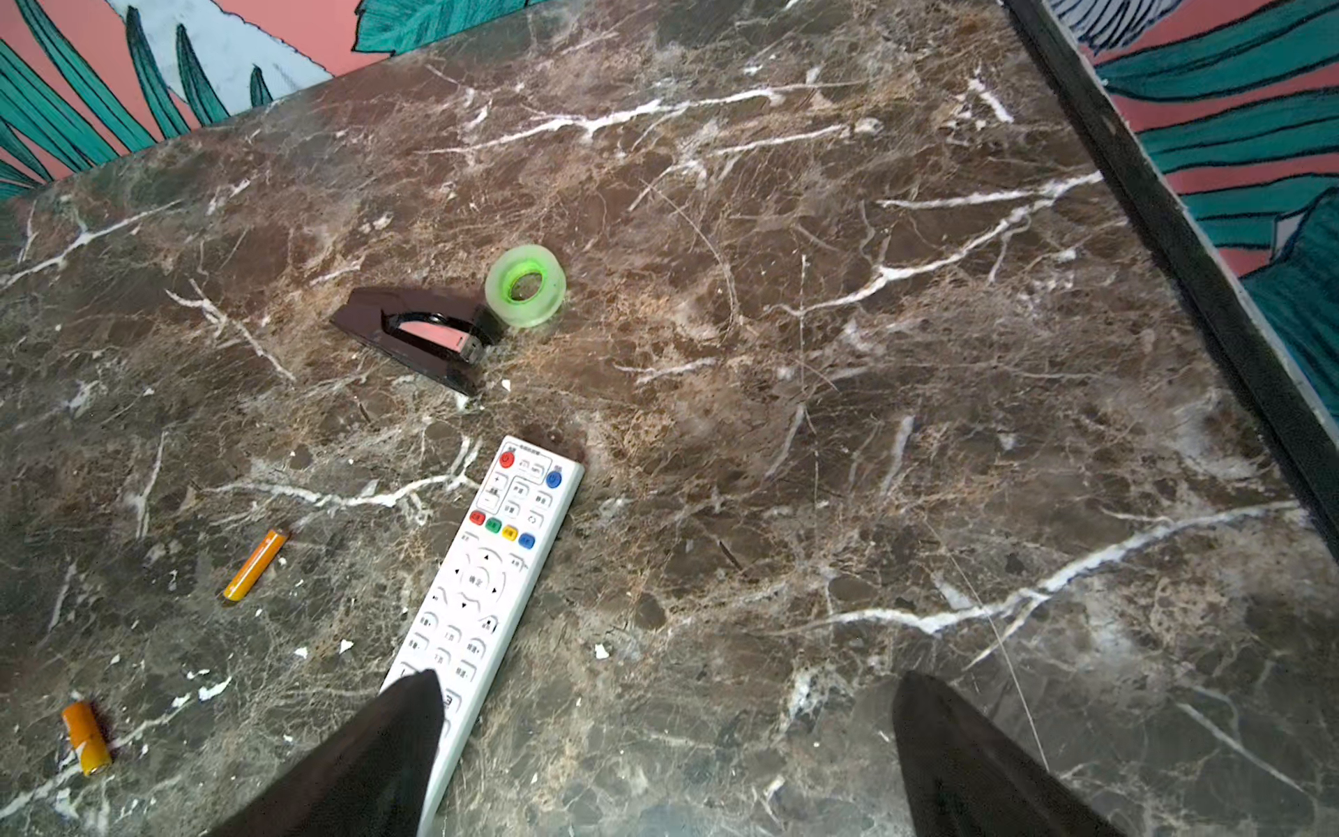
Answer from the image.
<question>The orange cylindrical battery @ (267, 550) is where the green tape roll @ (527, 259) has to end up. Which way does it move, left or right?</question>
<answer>Left</answer>
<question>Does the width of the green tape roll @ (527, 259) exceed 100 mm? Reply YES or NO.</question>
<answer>NO</answer>
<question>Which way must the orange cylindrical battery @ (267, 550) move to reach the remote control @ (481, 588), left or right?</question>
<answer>Right</answer>
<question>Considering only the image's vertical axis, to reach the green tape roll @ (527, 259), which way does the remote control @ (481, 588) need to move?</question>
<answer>Up</answer>
